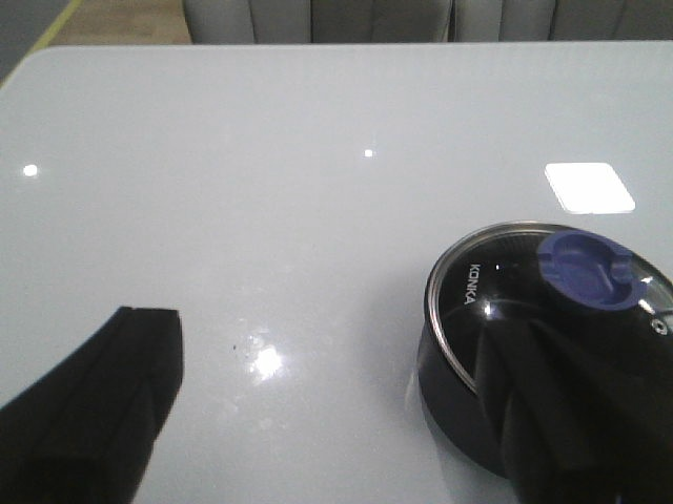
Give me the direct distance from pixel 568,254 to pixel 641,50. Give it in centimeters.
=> around 65.1 centimeters
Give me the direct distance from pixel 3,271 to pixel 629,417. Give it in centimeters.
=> around 51.8 centimeters
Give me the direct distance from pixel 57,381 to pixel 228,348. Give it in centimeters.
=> around 34.0 centimeters
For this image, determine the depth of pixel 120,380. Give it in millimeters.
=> around 84 millimeters
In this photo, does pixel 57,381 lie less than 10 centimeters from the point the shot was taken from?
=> yes
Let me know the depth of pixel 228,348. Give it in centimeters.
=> around 41.3 centimeters
